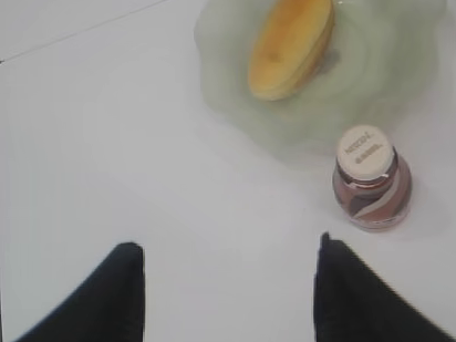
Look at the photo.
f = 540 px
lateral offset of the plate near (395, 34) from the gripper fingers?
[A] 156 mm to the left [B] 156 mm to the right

B

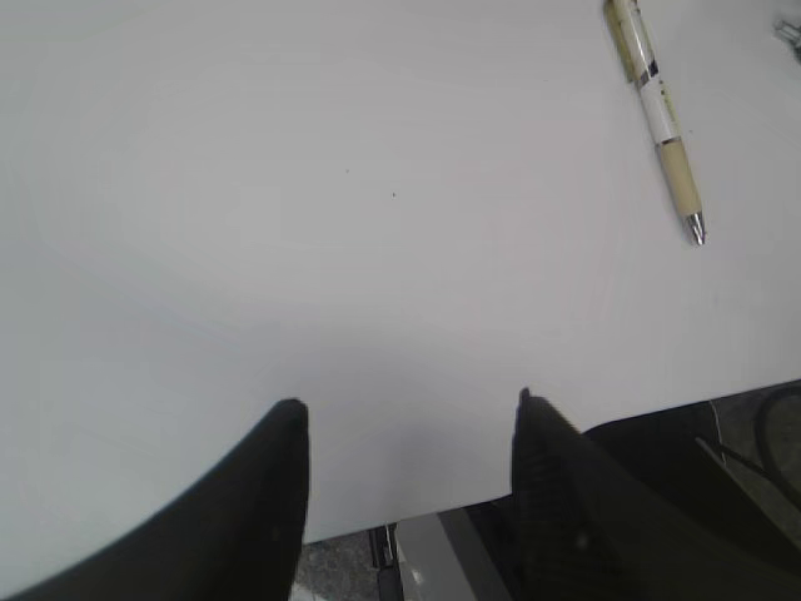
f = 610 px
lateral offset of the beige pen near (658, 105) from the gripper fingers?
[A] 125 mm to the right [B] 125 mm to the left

A

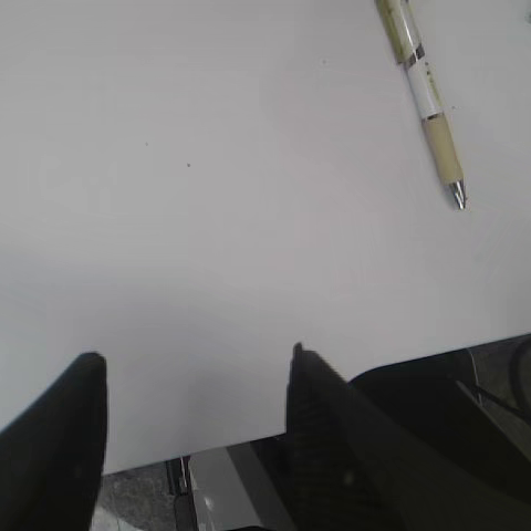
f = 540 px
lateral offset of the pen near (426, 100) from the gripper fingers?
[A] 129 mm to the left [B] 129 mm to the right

B

